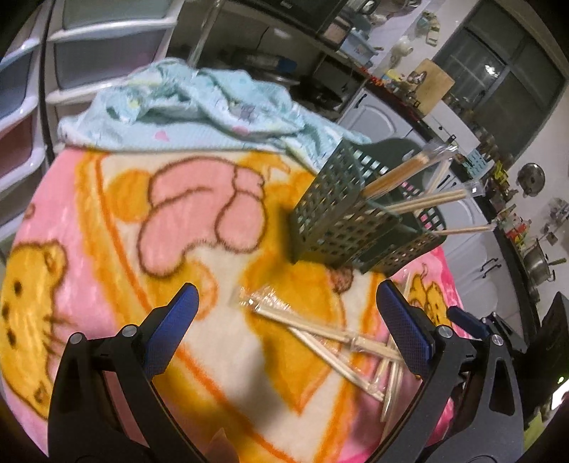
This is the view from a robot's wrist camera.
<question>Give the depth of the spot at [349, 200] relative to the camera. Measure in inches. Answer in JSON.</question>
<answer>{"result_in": 6.9}</answer>
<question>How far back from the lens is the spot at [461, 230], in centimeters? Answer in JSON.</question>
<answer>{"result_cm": 21.1}</answer>
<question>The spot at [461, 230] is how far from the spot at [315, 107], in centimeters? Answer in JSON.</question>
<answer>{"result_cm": 115.2}</answer>
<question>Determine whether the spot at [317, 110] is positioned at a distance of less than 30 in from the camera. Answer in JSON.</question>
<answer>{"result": false}</answer>
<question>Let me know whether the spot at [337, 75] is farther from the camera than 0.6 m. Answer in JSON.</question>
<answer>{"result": true}</answer>
